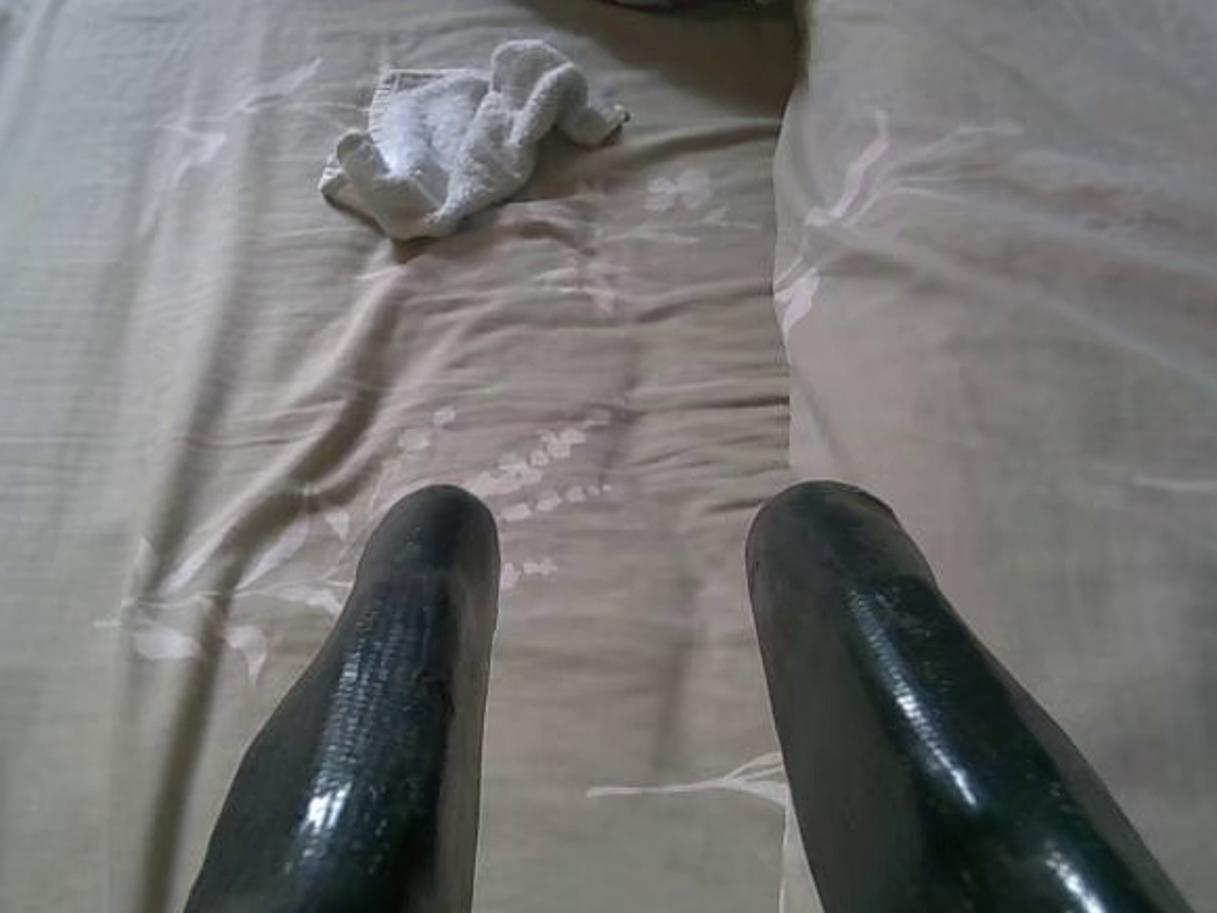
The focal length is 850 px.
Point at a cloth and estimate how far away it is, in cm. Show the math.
Position in the image: (463, 137)
Endpoints: (333, 205), (569, 61)
Apparent size = √((569 - 333)² + (205 - 61)²) = 276 px
Real size ≈ 18.0 cm
Distance from the camera = focal length · real size / apparent size = 850 · 18.0 / 276 = 55.4 cm
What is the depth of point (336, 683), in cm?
6.4
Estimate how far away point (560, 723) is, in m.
0.35
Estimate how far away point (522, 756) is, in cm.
34.6
